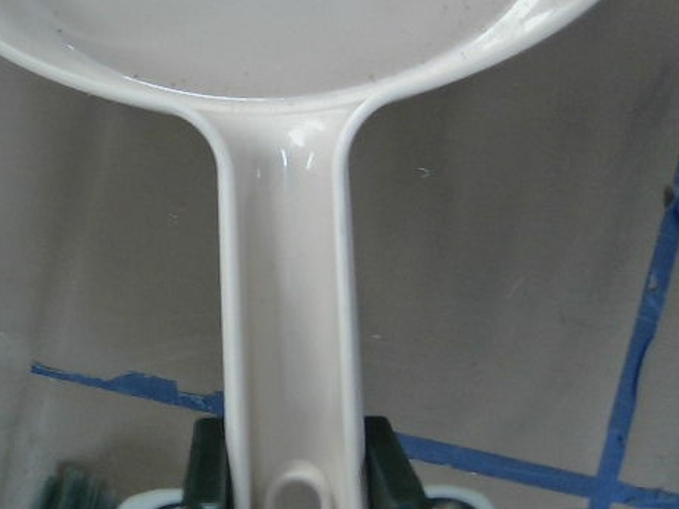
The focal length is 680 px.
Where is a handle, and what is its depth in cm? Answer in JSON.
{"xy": [293, 417], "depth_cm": 14.8}
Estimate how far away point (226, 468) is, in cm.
13.9
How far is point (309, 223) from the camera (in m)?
0.15
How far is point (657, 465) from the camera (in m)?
0.28
